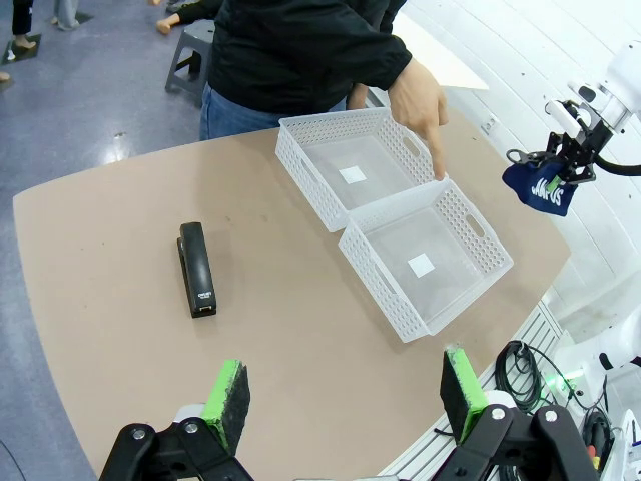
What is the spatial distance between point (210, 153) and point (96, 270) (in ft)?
0.91

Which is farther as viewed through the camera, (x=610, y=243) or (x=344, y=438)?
(x=610, y=243)

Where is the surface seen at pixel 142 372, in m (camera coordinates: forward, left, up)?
(0.376, 0.218, -0.133)

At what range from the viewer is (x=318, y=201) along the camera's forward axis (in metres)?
0.58

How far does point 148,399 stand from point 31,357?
3.581ft

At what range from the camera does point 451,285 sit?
2.116ft

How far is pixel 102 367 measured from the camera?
35.7 centimetres

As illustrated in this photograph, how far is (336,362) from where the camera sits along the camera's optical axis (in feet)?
1.59

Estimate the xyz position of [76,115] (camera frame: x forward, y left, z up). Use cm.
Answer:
(153.6, 137.0, 78.6)

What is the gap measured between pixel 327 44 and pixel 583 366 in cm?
96.2

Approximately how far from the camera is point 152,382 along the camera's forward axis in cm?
37.6

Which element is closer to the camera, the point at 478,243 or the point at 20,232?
the point at 20,232

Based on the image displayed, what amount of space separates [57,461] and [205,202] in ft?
3.68

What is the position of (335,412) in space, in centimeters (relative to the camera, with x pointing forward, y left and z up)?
(44.6, -1.1, -20.1)

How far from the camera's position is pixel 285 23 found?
445mm

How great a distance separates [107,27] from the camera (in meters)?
2.00

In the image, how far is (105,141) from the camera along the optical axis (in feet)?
5.02

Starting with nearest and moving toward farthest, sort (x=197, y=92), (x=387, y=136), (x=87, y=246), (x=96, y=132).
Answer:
1. (x=87, y=246)
2. (x=387, y=136)
3. (x=96, y=132)
4. (x=197, y=92)

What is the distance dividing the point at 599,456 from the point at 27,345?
195.0cm

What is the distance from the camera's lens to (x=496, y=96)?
192.7 centimetres

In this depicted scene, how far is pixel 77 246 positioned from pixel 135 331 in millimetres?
150

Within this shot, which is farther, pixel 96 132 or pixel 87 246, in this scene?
pixel 96 132

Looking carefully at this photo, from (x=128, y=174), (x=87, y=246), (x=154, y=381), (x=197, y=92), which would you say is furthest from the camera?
(x=197, y=92)
